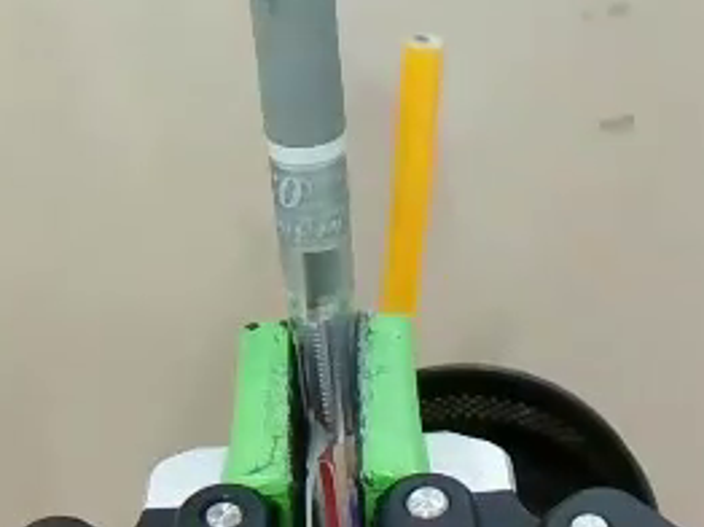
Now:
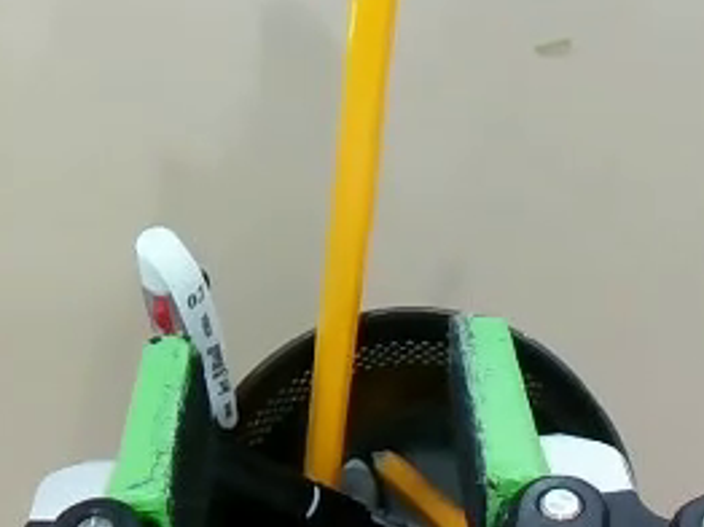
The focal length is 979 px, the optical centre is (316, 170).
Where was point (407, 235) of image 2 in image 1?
[473, 299]
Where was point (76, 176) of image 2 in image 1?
[164, 236]
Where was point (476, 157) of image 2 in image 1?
[541, 227]
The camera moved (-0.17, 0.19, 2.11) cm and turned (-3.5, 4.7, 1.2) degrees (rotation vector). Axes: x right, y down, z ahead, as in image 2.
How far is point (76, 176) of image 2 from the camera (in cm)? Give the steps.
In image 1: (164, 236)
Lens distortion: small
Without the rotation = (164, 236) rotated by (3.5, -4.7, -1.2) degrees = (82, 181)
Parallax in x = 82 - 76 = 6 px, too small to triangulate
Estimated depth ≈ 32.7 cm
